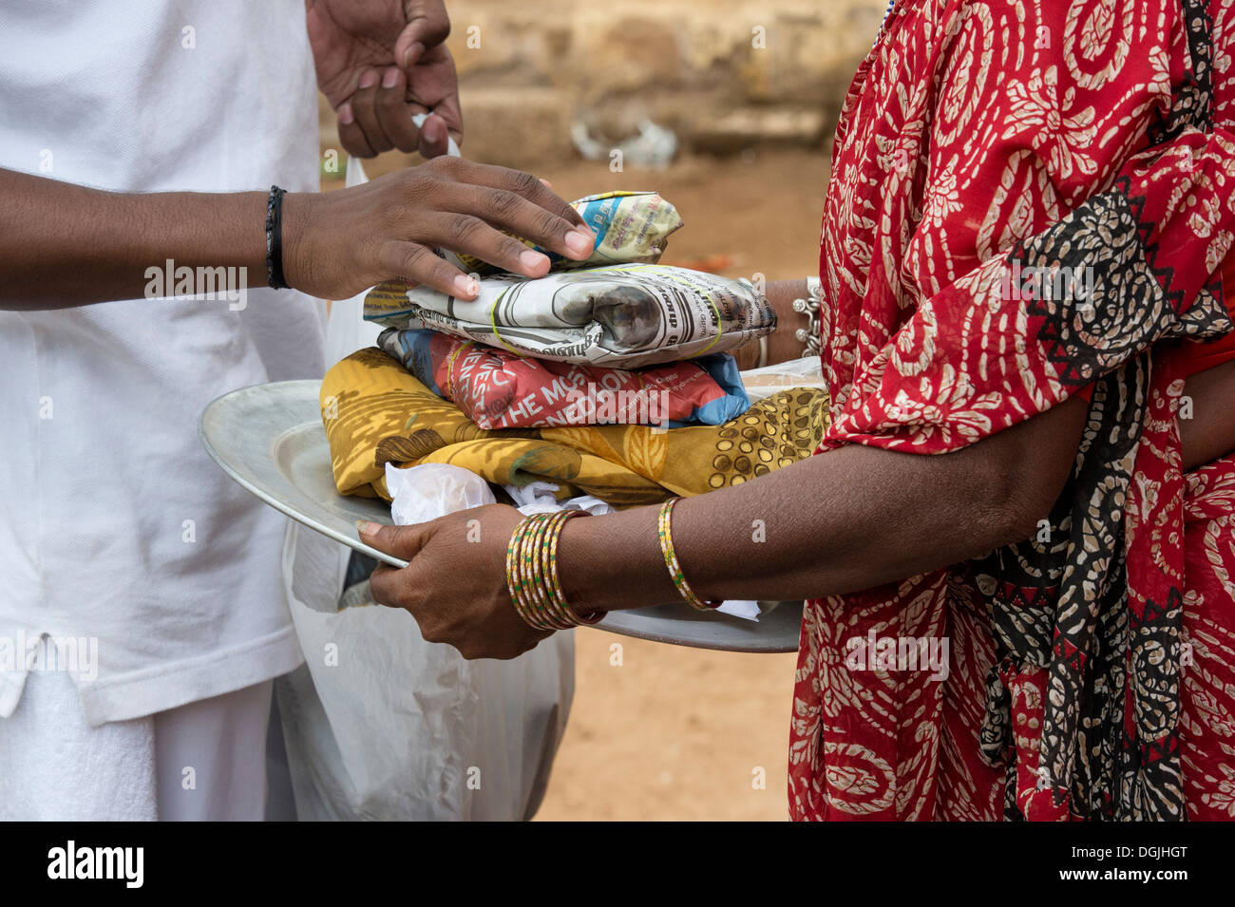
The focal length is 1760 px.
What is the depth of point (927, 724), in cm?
94.4
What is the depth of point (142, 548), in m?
1.095
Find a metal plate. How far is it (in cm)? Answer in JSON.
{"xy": [313, 500], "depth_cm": 98.1}
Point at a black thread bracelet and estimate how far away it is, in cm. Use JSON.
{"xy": [275, 239], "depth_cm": 100.5}
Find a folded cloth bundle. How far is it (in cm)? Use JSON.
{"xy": [551, 456], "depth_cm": 95.5}
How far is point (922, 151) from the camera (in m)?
0.863
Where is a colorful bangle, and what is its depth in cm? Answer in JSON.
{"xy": [541, 574], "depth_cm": 90.0}
